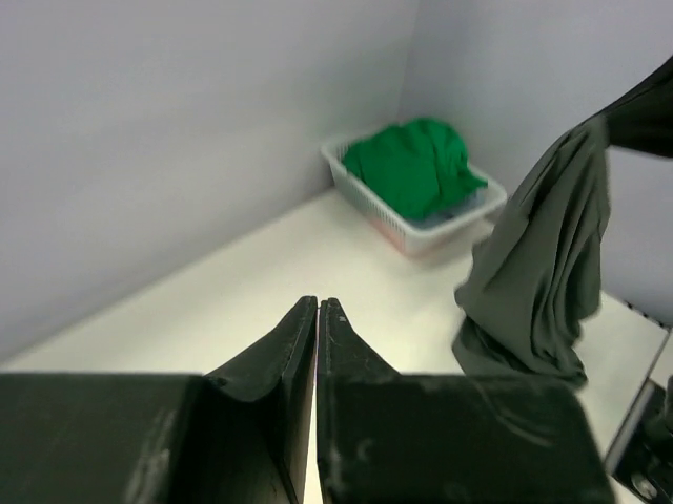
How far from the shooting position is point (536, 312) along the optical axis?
0.520 m

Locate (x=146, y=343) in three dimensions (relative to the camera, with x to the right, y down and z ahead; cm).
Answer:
(-30.0, 13.8, 66.0)

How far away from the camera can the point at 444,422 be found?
0.103ft

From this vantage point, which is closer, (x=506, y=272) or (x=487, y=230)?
(x=506, y=272)

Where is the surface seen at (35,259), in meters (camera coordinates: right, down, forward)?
(-0.433, 0.002, 0.592)

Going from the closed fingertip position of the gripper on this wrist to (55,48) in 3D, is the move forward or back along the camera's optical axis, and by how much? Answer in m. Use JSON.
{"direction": "forward", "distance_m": 0.318}

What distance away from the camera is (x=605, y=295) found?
2.646 feet

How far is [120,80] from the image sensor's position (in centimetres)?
53.5

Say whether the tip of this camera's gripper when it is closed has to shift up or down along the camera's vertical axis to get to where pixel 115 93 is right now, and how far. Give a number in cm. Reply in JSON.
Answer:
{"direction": "up", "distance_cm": 23.5}

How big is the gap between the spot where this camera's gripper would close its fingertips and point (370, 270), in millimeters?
660

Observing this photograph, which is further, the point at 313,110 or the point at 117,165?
the point at 313,110

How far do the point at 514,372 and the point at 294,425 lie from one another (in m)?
0.611

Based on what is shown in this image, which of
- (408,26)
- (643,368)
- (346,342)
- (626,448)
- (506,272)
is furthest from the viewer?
(408,26)

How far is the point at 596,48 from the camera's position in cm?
67.6

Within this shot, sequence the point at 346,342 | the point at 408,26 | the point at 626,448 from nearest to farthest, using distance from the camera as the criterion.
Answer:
the point at 346,342 → the point at 626,448 → the point at 408,26

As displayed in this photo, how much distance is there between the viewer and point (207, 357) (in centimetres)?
65.2

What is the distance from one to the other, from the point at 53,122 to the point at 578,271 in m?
0.672

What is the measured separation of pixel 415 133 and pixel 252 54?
0.380 metres

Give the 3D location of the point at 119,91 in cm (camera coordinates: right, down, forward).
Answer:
(-28.5, -22.3, 54.4)

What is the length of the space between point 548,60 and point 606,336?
510 millimetres

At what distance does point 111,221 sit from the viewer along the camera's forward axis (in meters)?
0.644

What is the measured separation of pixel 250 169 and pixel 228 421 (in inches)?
30.86

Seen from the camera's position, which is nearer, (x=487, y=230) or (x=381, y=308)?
(x=381, y=308)

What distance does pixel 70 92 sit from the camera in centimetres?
50.4

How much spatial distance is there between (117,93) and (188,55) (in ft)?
0.378

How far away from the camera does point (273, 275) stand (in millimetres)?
778

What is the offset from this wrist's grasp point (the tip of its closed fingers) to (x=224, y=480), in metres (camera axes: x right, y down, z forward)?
(-0.007, 0.010, -0.101)
